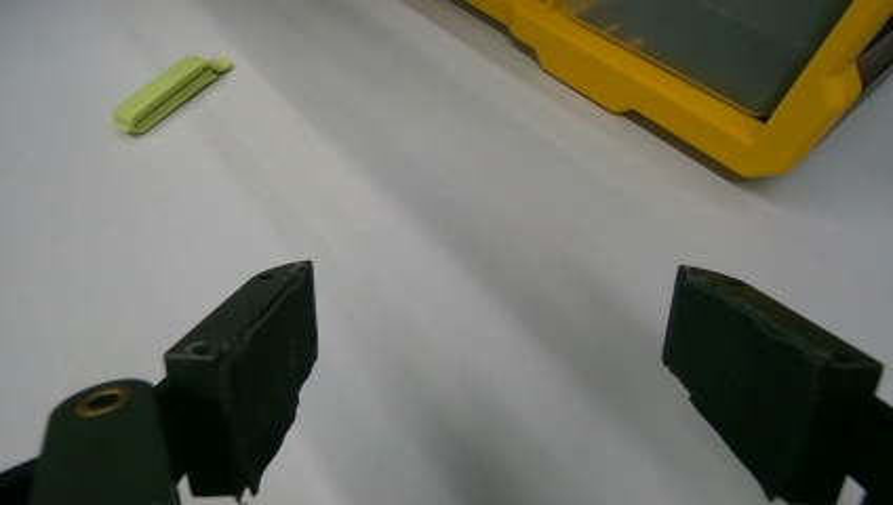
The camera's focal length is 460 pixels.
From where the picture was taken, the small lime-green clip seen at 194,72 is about 9.2 inches away.
